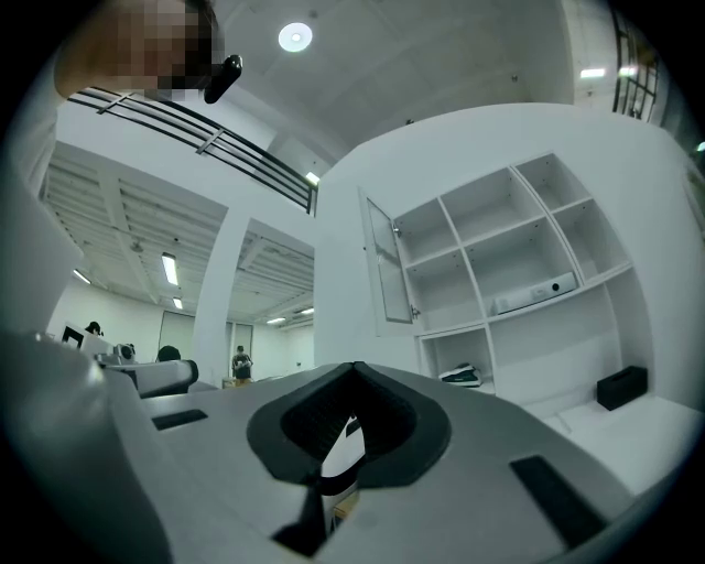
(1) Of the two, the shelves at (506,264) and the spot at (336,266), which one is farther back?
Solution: the spot at (336,266)
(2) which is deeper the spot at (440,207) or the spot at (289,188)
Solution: the spot at (289,188)
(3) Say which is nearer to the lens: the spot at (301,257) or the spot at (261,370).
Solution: the spot at (301,257)
